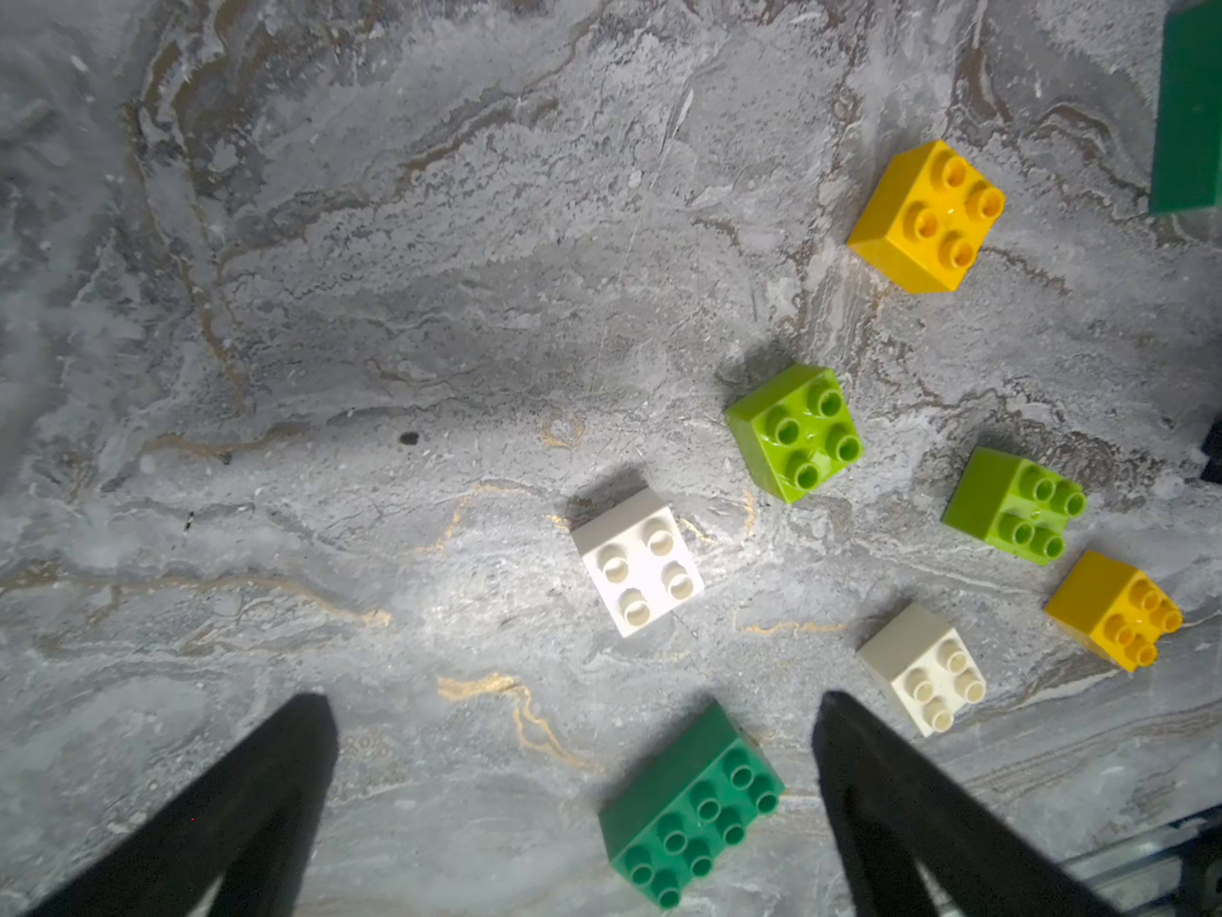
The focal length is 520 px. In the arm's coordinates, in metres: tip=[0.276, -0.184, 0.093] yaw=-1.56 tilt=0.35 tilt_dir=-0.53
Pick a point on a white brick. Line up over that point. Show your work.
White brick: at (628, 542)
Where the gripper would land: (530, 552)
Gap right in the image ~ 0.029 m
Gap up in the image ~ 0.008 m
Image right, in the arm's axes = (cos(yaw), sin(yaw)) = (cos(-1.56), sin(-1.56)) = (0.011, -1.000)
Image up, in the arm's axes = (-sin(yaw), cos(yaw)) = (1.000, 0.011)
Move = gap right * image right + gap up * image up = 0.029 * (0.011, -1.000) + 0.008 * (1.000, 0.011) = (0.008, -0.029) m
Target = tip + move = (0.276, -0.184) + (0.008, -0.029) = (0.284, -0.213) m
Length of the move = sqrt(0.008**2 + (-0.029)**2) = 0.030 m
Already lined up (within 0.02 m)? 0.030 >= 0.02, so no
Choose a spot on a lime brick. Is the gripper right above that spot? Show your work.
Lime brick: at (792, 425)
Where the gripper would land: (530, 552)
Gap right in the image ~ 0.080 m
Gap up in the image ~ 0.042 m
Image right, in the arm's axes = (cos(yaw), sin(yaw)) = (cos(-1.56), sin(-1.56)) = (0.011, -1.000)
Image up, in the arm's axes = (-sin(yaw), cos(yaw)) = (1.000, 0.011)
Move = gap right * image right + gap up * image up = 0.080 * (0.011, -1.000) + 0.042 * (1.000, 0.011) = (0.043, -0.080) m
Target = tip + move = (0.276, -0.184) + (0.043, -0.080) = (0.319, -0.264) m
Length of the move = sqrt(0.043**2 + (-0.080)**2) = 0.091 m
Lined up (within 0.02 m)? 0.091 >= 0.02, so no
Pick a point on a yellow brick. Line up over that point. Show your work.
Yellow brick: at (934, 208)
Where the gripper would land: (530, 552)
Gap right in the image ~ 0.125 m
Gap up in the image ~ 0.106 m
Image right, in the arm's axes = (cos(yaw), sin(yaw)) = (cos(-1.56), sin(-1.56)) = (0.011, -1.000)
Image up, in the arm's axes = (-sin(yaw), cos(yaw)) = (1.000, 0.011)
Move = gap right * image right + gap up * image up = 0.125 * (0.011, -1.000) + 0.106 * (1.000, 0.011) = (0.107, -0.124) m
Target = tip + move = (0.276, -0.184) + (0.107, -0.124) = (0.383, -0.308) m
Length of the move = sqrt(0.107**2 + (-0.124)**2) = 0.164 m
Already lined up (within 0.02 m)? 0.164 >= 0.02, so no
